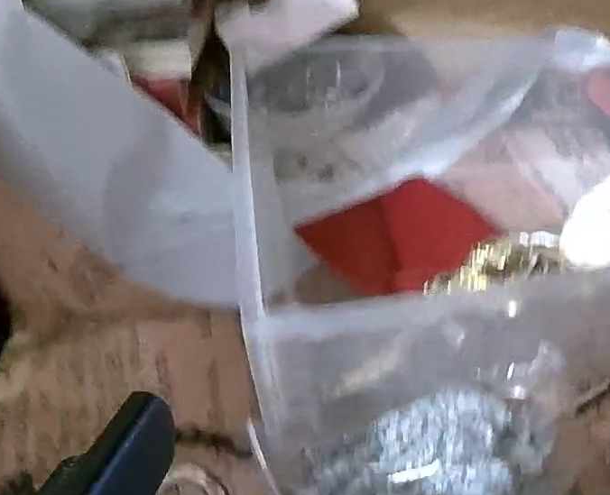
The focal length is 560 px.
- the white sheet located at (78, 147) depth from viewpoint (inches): 8.9
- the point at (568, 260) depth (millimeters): 216
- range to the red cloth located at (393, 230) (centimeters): 24.3
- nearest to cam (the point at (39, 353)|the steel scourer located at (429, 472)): steel scourer located at (429, 472)
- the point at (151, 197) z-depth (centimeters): 25.7
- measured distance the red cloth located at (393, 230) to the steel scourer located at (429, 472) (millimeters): 124
